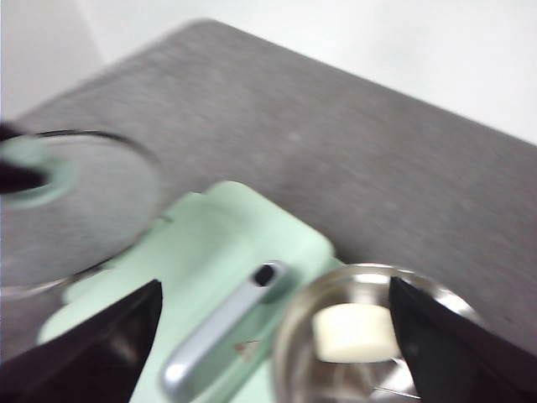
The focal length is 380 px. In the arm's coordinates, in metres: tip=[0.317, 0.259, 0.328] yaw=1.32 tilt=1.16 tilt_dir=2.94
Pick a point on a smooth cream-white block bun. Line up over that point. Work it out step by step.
Smooth cream-white block bun: pixel (351, 332)
Spot straight below the gripper: below the image
Gap right in the image ≈ 0.039 m
Gap up in the image ≈ 0.064 m
Image right, in the arm's axes = (cos(yaw), sin(yaw)) = (cos(1.32), sin(1.32)) = (0.248, 0.969)
Image up, in the arm's axes = (-sin(yaw), cos(yaw)) = (-0.969, 0.248)
Move = gap right * image right + gap up * image up = 0.039 * (0.248, 0.969) + 0.064 * (-0.969, 0.248) = (-0.052, 0.054) m
Target = tip + move = (0.317, 0.259) + (-0.052, 0.054) = (0.265, 0.313) m
Length of the move = sqrt((-0.052)^2 + 0.054^2) = 0.075 m
Lined up before the move (within 0.02 m)? 0.075 >= 0.02, so no
